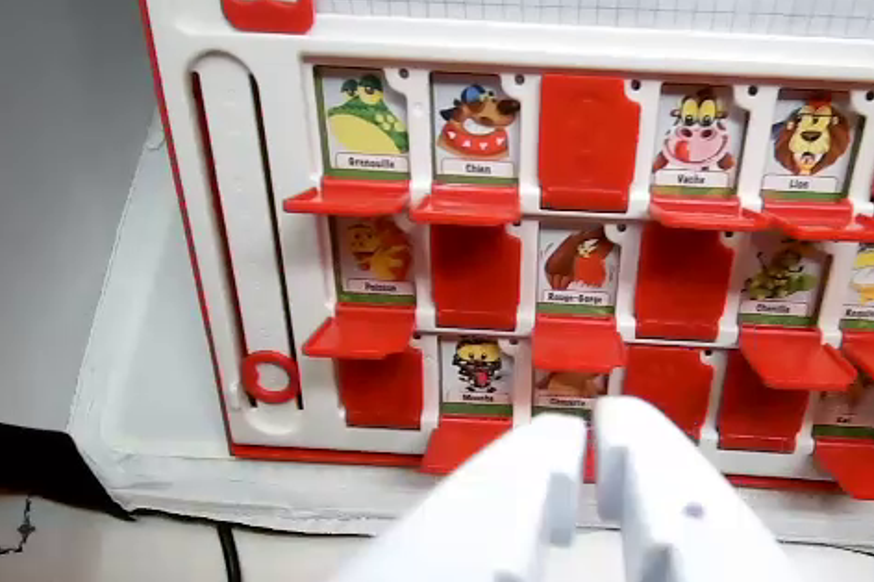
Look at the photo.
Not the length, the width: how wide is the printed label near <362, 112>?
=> 2.5 centimetres
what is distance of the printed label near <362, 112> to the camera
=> 18.4 centimetres
